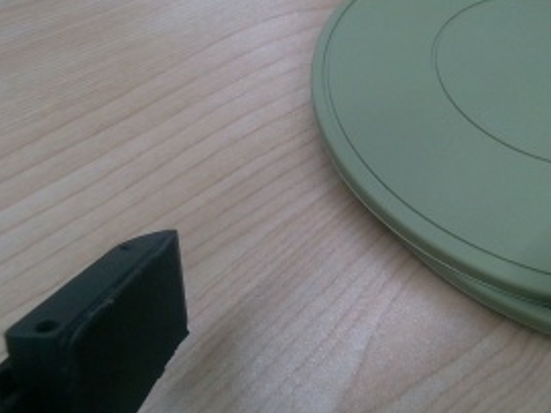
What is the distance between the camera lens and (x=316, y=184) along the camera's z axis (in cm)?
13.6

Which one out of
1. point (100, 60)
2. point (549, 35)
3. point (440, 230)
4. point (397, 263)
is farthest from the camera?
point (100, 60)

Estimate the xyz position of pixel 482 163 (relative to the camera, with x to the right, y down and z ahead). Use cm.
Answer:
(5.2, -1.1, 10.4)

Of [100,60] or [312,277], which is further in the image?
[100,60]

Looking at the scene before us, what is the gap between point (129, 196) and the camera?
14.2 cm

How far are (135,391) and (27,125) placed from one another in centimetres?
12.5

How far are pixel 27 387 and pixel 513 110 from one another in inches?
4.87

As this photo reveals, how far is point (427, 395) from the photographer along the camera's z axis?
9.7 cm

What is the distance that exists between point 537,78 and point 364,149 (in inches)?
2.51

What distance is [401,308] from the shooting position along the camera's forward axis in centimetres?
11.0

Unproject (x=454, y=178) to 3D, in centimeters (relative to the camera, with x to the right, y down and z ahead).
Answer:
(4.3, -0.7, 10.2)

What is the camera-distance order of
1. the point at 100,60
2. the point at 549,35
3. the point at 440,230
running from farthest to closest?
the point at 100,60, the point at 549,35, the point at 440,230

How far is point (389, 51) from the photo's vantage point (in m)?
0.14

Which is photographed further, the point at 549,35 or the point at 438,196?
the point at 549,35

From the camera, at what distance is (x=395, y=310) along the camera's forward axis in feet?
0.36

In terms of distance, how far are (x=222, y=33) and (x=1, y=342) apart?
13.1 cm

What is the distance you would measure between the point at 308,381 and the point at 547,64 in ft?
0.39

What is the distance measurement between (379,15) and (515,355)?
0.391 feet

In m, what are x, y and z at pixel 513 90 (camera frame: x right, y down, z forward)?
(0.070, -0.034, 0.122)

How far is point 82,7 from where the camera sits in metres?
0.20

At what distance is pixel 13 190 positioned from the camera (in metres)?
0.15

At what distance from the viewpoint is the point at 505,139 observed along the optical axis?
0.11m

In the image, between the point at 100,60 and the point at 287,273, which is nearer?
the point at 287,273
